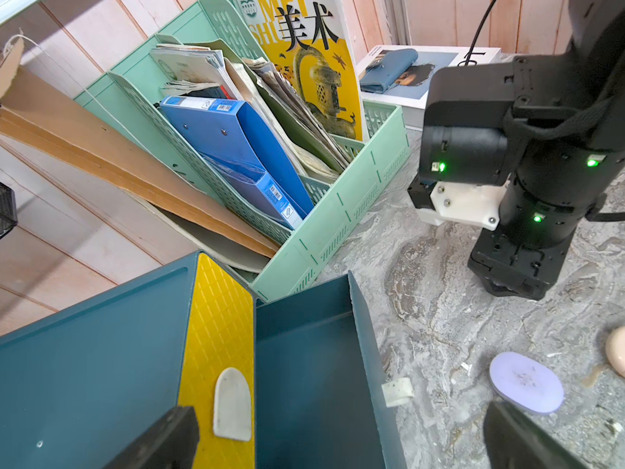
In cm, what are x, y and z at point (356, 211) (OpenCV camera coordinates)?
(6.7, -3.0, 45.1)

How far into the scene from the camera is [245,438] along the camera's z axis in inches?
7.29

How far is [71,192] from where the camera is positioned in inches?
18.02

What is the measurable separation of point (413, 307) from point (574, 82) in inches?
10.31

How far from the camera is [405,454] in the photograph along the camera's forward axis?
0.938 ft

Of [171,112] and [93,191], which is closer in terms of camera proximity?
[171,112]

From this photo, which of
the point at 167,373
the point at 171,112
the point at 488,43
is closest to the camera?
the point at 167,373

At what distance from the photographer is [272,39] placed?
47.5cm

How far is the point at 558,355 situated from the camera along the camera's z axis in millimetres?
273

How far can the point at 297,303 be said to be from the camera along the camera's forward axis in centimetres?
29.0

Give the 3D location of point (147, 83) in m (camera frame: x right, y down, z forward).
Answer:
(-0.226, -0.196, 0.453)

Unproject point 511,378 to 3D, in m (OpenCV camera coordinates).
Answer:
(0.181, 0.123, 0.260)

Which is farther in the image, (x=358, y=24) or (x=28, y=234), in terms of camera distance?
(x=358, y=24)

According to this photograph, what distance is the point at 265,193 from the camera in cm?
35.3

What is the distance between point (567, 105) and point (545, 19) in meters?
0.554

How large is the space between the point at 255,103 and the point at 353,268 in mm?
230

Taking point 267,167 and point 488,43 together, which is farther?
point 488,43

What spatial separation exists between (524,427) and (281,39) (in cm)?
51.2

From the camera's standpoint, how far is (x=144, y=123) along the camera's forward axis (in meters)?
0.468

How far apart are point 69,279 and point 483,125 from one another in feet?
1.870

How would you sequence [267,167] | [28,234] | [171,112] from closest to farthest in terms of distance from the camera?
[267,167], [171,112], [28,234]

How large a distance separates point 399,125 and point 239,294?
0.338 metres

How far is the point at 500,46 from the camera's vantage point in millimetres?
591
